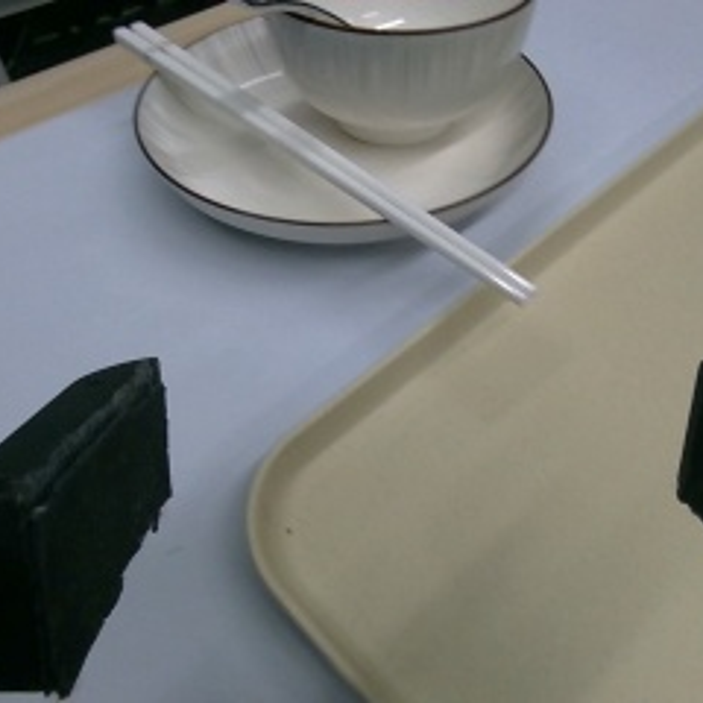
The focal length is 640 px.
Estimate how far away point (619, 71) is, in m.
0.359
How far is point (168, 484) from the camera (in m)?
0.095
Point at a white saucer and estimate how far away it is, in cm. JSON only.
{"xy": [241, 183], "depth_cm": 28.0}
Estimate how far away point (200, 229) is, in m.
0.273
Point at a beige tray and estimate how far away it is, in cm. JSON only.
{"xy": [490, 563], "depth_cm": 17.9}
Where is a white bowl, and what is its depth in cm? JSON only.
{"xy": [396, 74], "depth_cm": 23.7}
